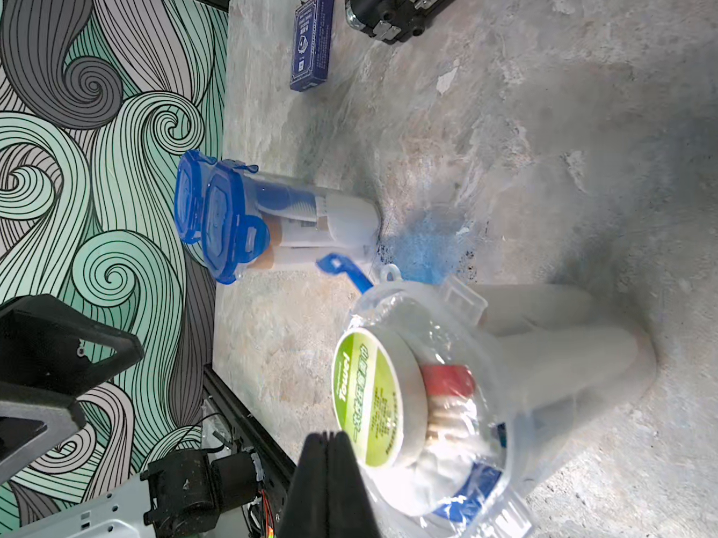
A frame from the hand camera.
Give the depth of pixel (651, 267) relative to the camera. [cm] 19.8
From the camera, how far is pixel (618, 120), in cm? 20.6
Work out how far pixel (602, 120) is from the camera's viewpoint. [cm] 21.1
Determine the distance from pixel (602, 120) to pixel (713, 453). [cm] 15.8
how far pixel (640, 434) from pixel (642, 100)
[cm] 15.9
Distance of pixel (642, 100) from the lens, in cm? 19.8
